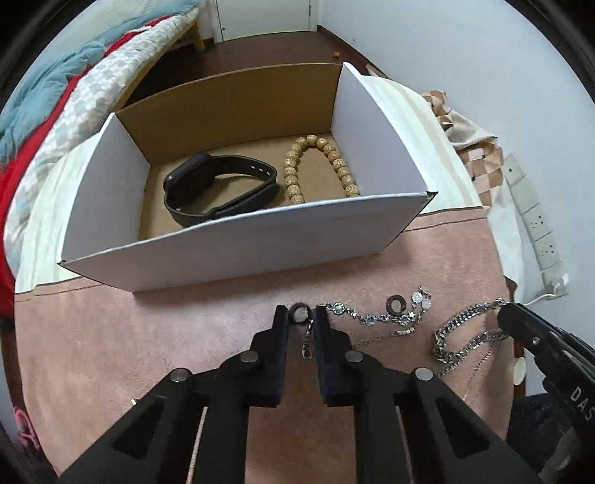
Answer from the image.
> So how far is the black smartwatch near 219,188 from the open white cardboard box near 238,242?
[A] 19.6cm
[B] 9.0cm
B
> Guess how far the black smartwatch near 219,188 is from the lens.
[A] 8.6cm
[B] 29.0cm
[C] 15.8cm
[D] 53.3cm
C
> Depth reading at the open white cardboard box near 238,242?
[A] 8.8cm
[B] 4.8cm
A
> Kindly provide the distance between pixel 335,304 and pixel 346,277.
1.8cm
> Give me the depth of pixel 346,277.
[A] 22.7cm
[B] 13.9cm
B
